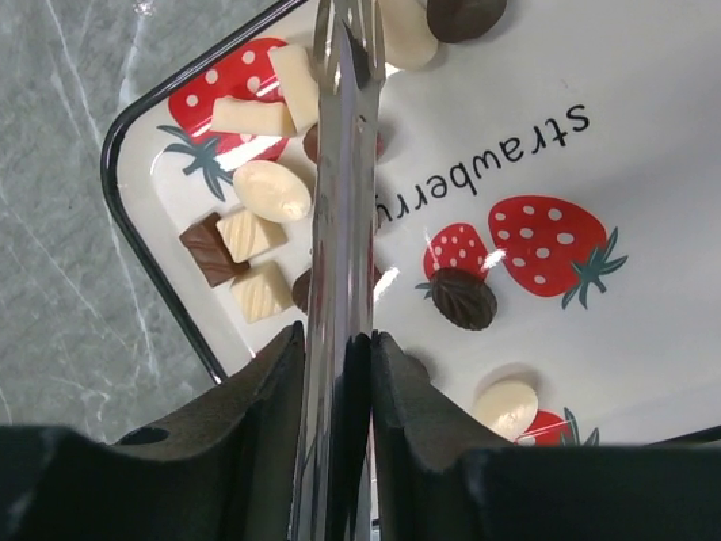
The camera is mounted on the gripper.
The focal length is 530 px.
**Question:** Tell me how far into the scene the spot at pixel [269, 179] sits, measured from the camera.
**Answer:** 25.3 cm

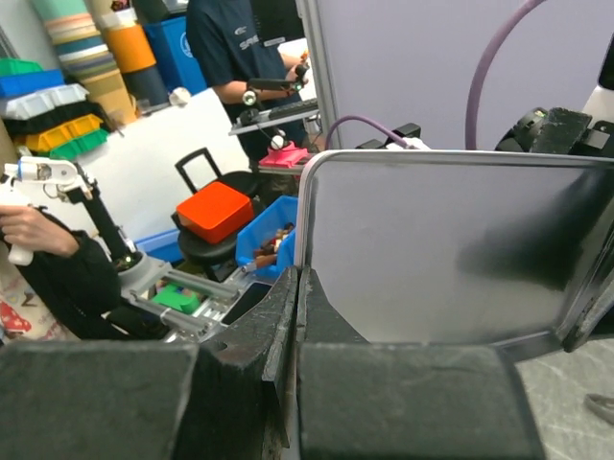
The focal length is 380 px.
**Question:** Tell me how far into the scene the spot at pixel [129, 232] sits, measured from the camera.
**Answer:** 207.6 cm

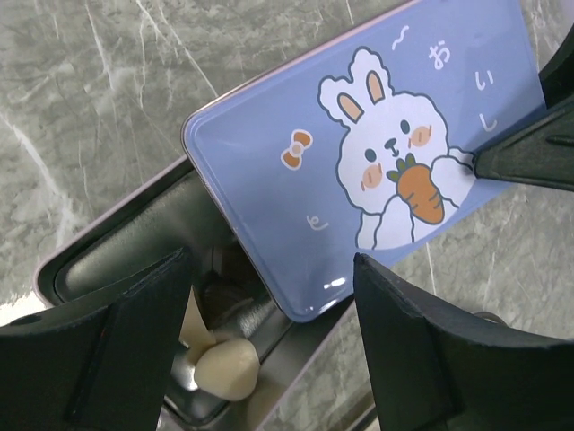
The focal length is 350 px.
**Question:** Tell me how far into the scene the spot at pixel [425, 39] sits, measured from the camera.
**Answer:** 16.7 cm

